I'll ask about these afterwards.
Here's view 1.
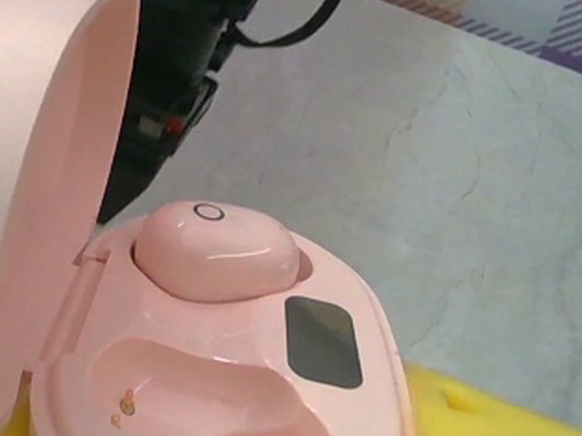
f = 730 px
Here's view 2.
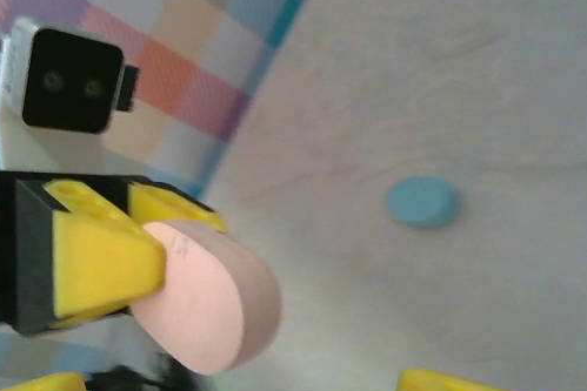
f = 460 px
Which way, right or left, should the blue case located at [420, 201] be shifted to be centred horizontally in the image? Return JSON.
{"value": "left"}
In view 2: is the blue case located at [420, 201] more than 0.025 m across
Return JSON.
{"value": true}
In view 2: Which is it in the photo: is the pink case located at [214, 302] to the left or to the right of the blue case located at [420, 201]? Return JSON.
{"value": "left"}
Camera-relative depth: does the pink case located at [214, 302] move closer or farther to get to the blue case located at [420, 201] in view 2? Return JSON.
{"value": "farther"}
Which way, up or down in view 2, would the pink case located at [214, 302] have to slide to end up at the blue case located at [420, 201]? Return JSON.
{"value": "up"}
